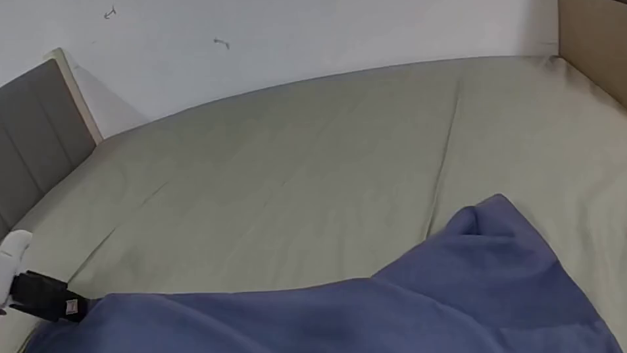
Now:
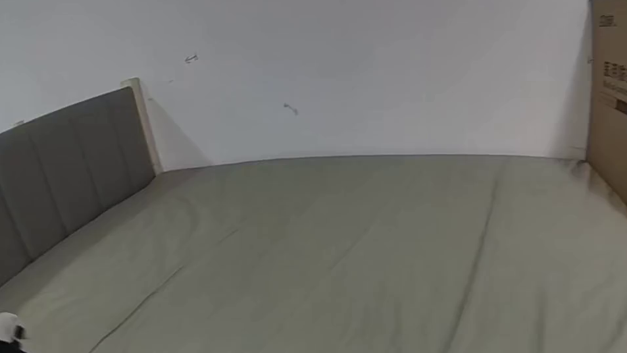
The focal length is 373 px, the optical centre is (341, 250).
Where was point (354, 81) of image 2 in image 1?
[286, 1]
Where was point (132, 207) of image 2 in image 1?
[70, 182]
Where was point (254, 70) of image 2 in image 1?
[177, 10]
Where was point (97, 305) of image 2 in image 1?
hidden
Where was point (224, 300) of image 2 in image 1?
[147, 265]
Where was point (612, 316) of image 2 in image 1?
[620, 223]
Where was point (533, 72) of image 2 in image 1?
out of view
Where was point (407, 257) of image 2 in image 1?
[355, 178]
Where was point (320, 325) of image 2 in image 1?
[248, 278]
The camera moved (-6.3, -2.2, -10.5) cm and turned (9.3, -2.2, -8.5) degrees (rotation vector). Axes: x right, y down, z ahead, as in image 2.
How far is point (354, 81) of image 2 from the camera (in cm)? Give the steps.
In image 1: (286, 1)
Lens distortion: too large to triangulate
Depth ≈ 103.9 cm
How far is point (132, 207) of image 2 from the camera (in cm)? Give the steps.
In image 1: (70, 182)
Lens distortion: too large to triangulate
Depth ≈ 101.8 cm
